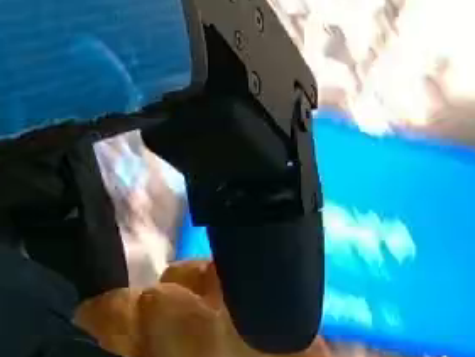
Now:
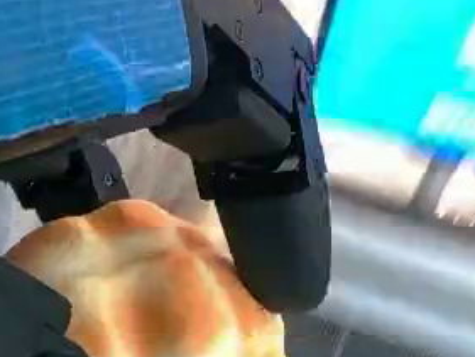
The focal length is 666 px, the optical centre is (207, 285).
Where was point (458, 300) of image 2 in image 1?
out of view
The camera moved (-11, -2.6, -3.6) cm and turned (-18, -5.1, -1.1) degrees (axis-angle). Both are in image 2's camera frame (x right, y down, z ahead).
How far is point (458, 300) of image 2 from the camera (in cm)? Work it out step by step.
Match in image 1: out of view, so can't triangulate
Depth ~ 95.4 cm
